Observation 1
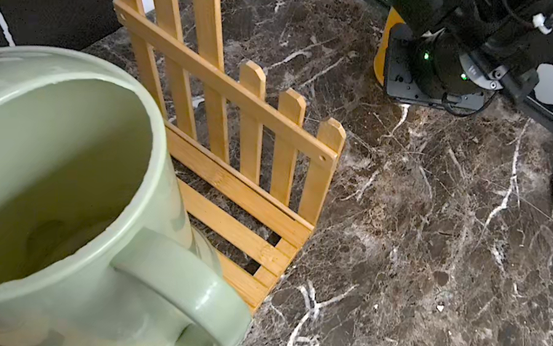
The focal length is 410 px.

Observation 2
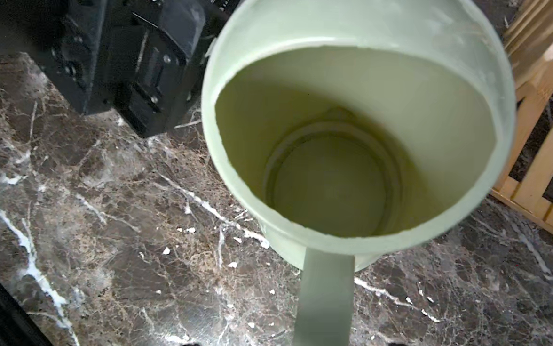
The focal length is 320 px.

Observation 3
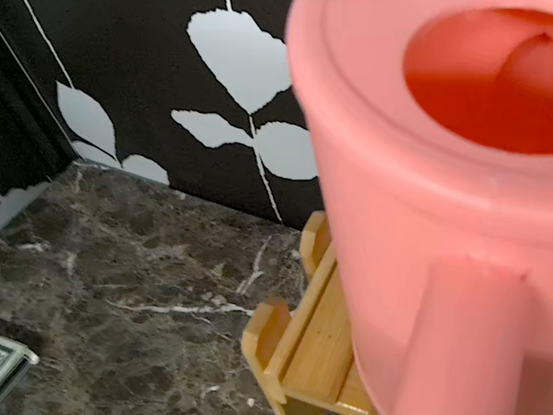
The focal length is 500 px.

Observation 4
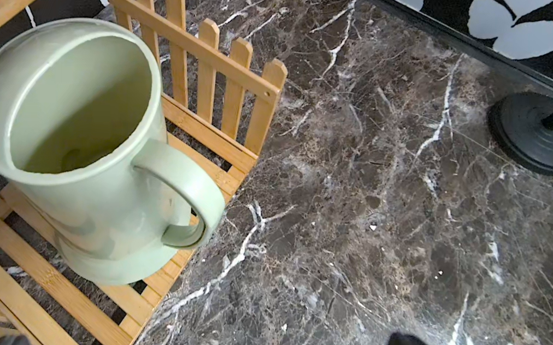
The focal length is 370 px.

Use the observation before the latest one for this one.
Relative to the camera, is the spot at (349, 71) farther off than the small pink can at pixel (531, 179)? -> yes
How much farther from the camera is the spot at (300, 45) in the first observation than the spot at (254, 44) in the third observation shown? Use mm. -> 136 mm
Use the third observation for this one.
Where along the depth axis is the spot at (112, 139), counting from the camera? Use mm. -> 654 mm
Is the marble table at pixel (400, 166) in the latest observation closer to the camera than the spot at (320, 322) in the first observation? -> no
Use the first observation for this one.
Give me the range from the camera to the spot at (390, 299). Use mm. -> 402 mm
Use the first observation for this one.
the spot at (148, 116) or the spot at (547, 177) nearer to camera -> the spot at (148, 116)
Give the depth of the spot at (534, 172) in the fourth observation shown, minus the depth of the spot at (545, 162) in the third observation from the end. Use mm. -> 256 mm
